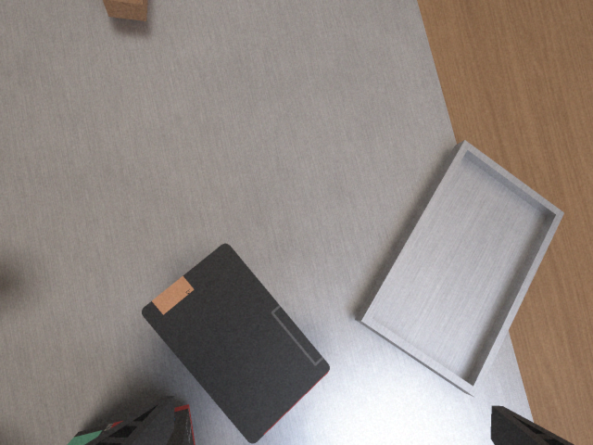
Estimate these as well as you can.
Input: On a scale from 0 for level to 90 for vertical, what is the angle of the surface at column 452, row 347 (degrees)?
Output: 0°.
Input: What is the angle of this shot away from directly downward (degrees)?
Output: 14°.
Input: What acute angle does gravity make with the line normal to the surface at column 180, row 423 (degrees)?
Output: 90°.
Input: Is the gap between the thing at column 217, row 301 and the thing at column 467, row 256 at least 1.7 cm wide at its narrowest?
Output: Yes.
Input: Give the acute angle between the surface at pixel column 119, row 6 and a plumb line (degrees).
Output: 0°.
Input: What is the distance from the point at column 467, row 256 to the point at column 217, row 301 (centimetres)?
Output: 14.2 cm.
